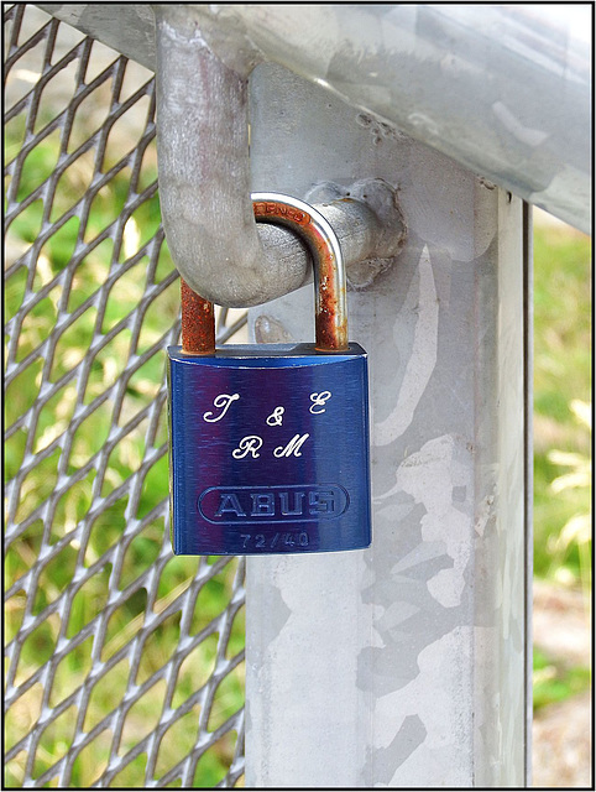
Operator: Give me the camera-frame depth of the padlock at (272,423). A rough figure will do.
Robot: 29 cm
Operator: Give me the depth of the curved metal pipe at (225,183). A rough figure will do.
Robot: 25 cm
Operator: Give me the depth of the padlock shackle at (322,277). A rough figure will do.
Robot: 29 cm
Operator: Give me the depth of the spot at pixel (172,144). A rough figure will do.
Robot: 25 cm
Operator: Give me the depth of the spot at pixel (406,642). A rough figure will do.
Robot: 32 cm
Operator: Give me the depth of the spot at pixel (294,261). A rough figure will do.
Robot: 28 cm
